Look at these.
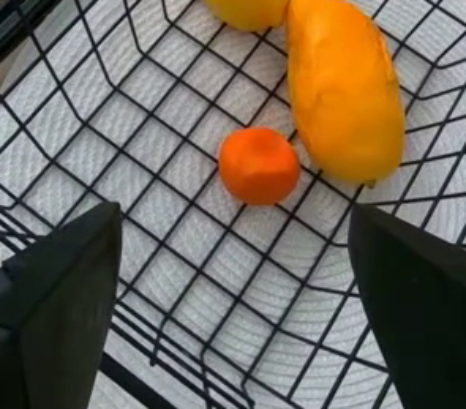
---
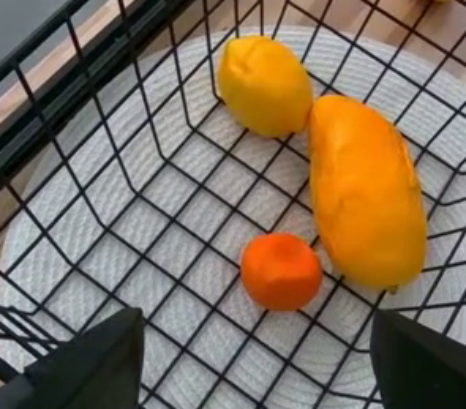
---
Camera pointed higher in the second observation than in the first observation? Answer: Yes.
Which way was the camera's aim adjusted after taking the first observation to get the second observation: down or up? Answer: Up.
